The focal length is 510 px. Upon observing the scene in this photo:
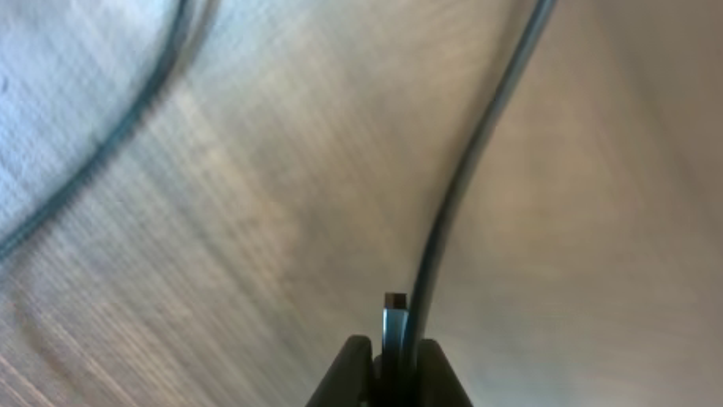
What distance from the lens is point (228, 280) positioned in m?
0.150

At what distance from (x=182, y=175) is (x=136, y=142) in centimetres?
1.4

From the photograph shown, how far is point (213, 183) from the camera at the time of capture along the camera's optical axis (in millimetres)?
144

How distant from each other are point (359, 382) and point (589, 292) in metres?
0.121

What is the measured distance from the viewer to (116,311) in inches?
5.83

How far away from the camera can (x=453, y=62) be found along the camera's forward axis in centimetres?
14.5

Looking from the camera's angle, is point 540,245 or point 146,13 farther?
point 540,245

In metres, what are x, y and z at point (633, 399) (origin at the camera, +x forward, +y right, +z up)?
(0.181, 0.099, -0.071)

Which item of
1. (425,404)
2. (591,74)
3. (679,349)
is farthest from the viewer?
(679,349)

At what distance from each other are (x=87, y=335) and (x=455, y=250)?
0.354ft

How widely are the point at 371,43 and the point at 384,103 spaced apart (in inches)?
0.66

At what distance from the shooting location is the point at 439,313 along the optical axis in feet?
0.532

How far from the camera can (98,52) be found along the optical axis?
0.132 meters

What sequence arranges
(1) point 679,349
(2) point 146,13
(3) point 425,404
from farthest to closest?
(1) point 679,349 → (2) point 146,13 → (3) point 425,404

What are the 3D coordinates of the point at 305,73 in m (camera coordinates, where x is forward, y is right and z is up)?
(0.140, -0.015, 0.036)

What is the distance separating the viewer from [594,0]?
0.481ft

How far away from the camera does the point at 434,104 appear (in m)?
0.147

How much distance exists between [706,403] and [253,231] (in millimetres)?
179

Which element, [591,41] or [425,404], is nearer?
[425,404]

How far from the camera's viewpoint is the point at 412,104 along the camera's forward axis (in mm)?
146

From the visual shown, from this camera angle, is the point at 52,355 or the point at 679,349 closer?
the point at 52,355

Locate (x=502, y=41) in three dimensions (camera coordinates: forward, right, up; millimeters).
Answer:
(146, 41, 47)
